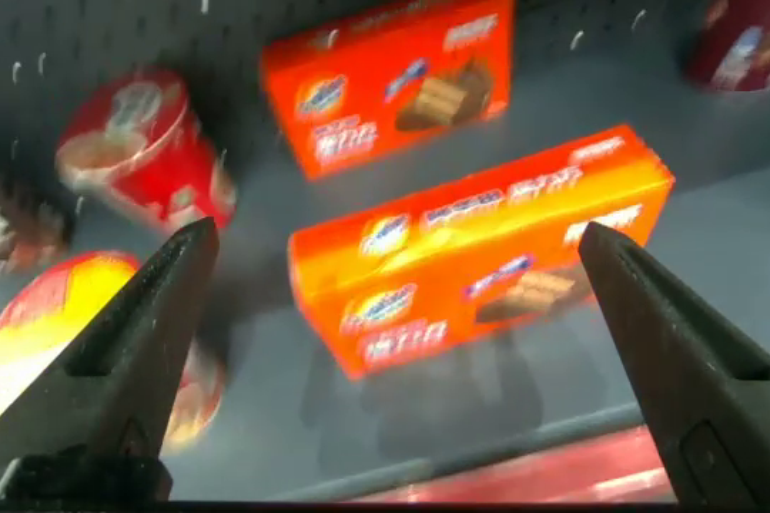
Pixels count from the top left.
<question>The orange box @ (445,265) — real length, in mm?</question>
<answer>176 mm</answer>
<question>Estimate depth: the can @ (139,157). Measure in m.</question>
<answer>0.295 m</answer>
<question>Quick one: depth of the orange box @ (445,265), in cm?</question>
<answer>22.0 cm</answer>
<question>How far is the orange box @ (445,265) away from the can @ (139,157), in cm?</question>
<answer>20.6 cm</answer>
